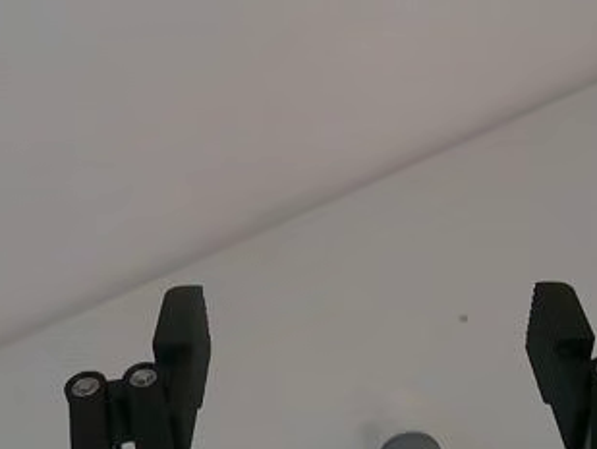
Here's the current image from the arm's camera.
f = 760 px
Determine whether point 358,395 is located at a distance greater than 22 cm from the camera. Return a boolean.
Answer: true
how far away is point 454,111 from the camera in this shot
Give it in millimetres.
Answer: It's roughly 574 mm from the lens.
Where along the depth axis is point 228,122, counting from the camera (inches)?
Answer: 19 in, roughly.
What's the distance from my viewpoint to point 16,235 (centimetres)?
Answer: About 43 cm.
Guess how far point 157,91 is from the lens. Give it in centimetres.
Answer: I'd estimate 44 cm.
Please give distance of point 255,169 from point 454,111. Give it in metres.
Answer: Around 0.17 m, point to point.
